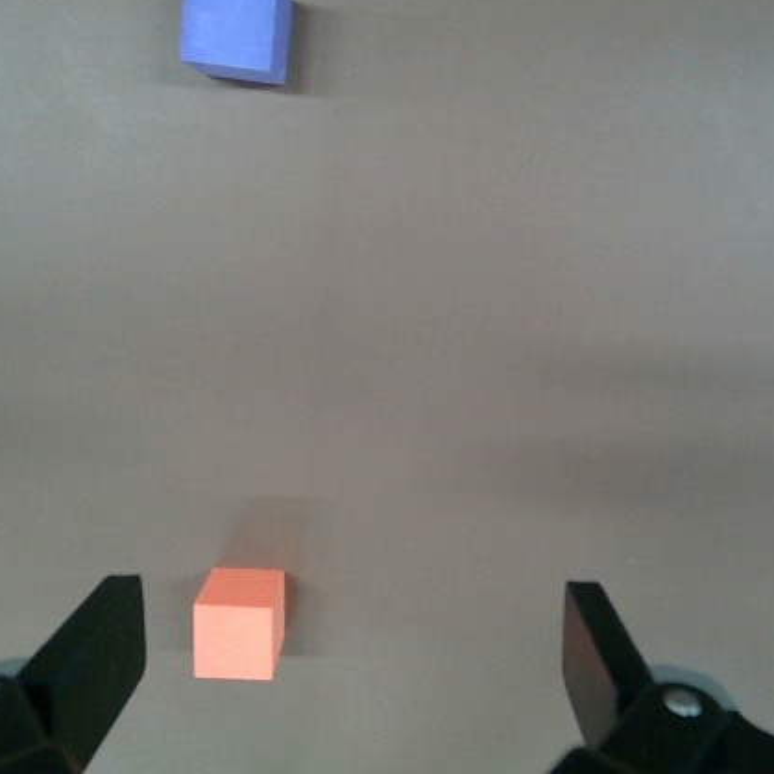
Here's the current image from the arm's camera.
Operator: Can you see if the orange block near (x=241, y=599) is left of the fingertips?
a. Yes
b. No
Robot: a
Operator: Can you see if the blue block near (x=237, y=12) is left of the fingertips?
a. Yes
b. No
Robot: a
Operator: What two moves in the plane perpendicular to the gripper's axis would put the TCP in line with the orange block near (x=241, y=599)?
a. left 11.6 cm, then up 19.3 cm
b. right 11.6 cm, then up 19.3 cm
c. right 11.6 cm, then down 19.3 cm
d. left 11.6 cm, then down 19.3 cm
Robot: d
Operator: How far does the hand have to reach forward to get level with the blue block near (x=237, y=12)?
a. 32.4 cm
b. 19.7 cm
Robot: a
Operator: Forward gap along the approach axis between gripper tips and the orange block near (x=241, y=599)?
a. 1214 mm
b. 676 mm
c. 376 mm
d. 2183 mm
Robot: c
